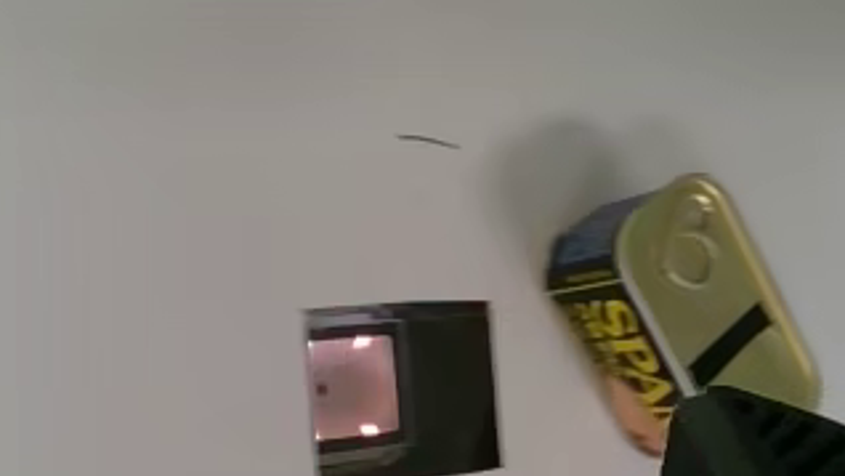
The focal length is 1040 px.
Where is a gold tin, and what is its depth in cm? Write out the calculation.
Location: (660, 283)
Edge pixels: (596, 363), (767, 277)
Apparent size = √((767 − 596)² + (363 − 277)²) = 191 px
Real size ≈ 6.6 cm
Depth = focal length × real size ÷ apparent size = 1040 × 6.6 ÷ 191 = 35.9 cm
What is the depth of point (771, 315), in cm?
36.3
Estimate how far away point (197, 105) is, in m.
0.328
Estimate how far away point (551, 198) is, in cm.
38.2
